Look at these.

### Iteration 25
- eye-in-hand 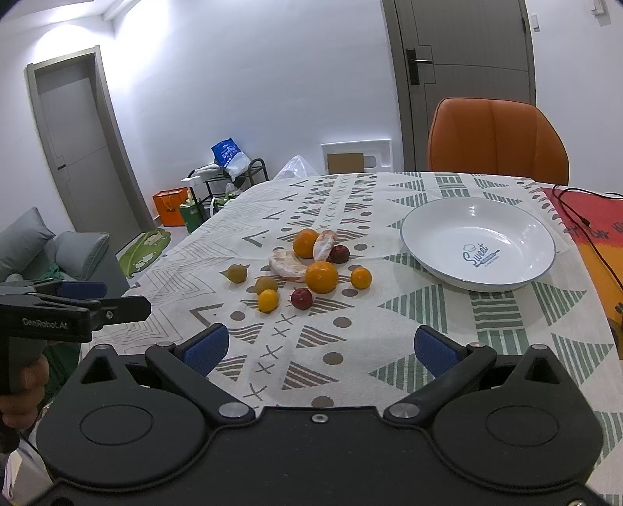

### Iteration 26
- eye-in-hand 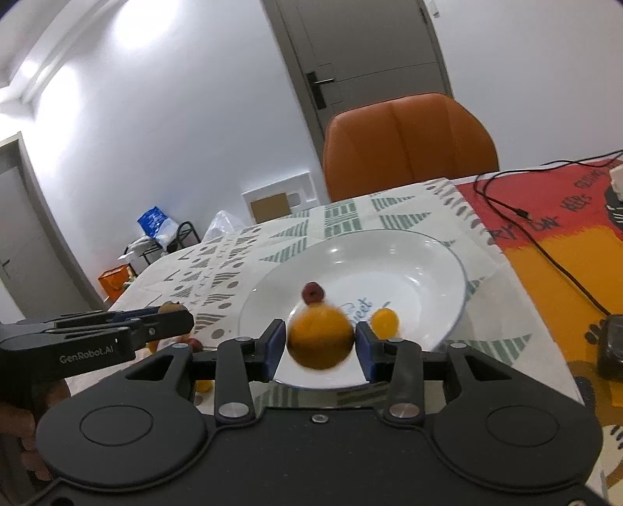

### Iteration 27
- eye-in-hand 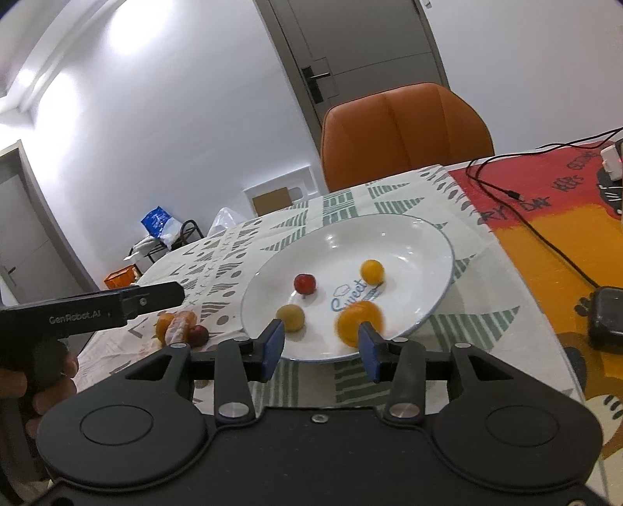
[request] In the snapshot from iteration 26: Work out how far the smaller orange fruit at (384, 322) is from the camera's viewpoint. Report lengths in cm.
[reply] About 22.1 cm from the camera.
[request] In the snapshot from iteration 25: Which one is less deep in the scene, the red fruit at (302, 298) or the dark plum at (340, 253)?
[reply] The red fruit is closer.
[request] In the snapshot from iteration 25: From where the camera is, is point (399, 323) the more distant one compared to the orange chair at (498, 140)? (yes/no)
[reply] no
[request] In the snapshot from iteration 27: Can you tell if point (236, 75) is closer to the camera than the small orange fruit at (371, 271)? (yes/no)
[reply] no
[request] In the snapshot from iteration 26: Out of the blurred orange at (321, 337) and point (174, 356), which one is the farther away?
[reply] The blurred orange at (321, 337) is the farther one.
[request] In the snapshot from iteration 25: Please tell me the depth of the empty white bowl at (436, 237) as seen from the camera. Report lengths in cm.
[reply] 37.6 cm from the camera.
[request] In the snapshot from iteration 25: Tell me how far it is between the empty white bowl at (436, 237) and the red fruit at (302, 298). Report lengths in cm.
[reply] Roughly 20.2 cm in a straight line.
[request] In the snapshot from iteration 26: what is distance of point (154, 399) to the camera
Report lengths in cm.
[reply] It's 5.4 cm away.
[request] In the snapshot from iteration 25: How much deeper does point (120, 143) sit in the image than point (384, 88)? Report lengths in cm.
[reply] Point (120, 143) is farther by 58.3 cm.
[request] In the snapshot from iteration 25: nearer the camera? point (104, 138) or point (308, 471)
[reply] Point (308, 471) is in front.
